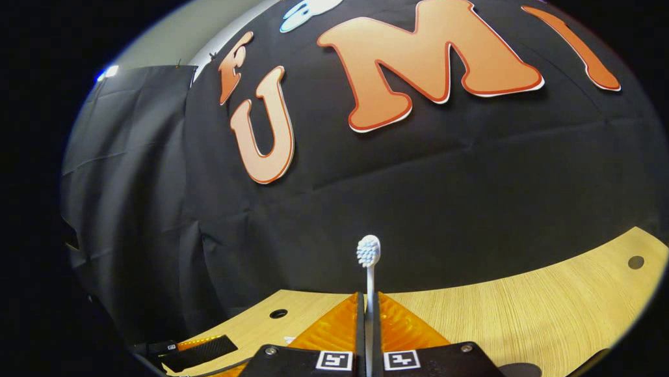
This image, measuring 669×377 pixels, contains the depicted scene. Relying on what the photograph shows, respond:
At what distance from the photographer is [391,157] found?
0.33 metres

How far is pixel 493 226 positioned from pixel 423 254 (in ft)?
0.47

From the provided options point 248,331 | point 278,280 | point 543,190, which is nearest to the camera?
point 543,190

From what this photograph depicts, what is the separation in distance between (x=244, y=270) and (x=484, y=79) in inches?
32.61

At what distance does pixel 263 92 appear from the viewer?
1.547 ft

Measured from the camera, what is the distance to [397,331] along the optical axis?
0.08m

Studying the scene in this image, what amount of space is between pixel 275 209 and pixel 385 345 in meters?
0.48

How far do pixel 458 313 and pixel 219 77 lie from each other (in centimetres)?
107.3

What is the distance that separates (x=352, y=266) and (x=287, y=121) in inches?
15.44

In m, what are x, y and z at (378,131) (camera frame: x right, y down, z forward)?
(0.071, -0.109, 0.335)

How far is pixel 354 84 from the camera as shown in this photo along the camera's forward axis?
33.5 cm

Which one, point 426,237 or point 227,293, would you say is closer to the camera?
point 426,237

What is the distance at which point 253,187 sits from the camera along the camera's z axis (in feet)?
1.84

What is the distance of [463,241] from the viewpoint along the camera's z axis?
29.7cm

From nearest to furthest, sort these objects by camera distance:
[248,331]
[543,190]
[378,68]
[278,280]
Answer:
[543,190] → [378,68] → [248,331] → [278,280]

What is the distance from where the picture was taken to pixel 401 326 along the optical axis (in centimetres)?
8.4

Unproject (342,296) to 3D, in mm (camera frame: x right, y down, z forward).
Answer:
(11, 304, 460)

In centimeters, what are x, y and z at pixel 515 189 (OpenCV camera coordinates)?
(27.4, -0.6, 23.3)

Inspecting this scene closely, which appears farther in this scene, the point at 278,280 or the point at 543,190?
the point at 278,280

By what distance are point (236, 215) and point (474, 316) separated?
2.201 feet

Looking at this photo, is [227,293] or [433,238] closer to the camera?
[433,238]

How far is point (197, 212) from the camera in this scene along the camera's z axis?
25.78 inches

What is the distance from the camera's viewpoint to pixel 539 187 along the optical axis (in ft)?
0.68
